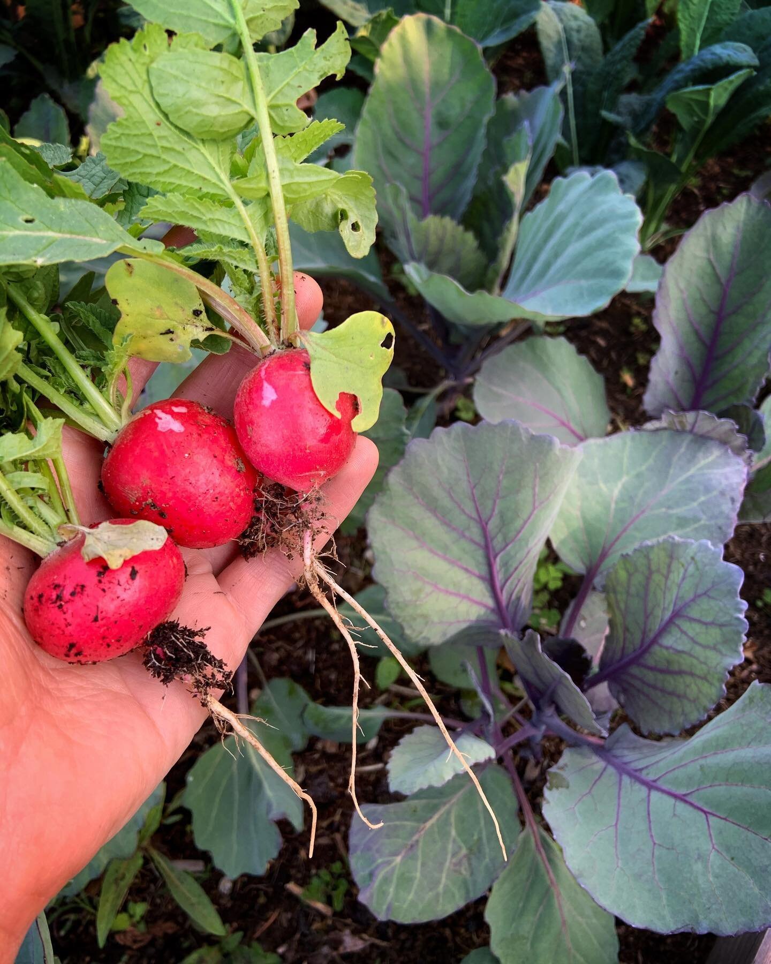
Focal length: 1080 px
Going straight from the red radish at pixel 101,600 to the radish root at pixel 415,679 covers 81 mm.
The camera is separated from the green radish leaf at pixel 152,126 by 242 mm.
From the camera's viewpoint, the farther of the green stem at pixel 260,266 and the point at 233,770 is the point at 233,770.
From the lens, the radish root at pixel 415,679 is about 272 mm away.
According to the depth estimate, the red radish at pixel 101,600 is 246 mm from the camera.
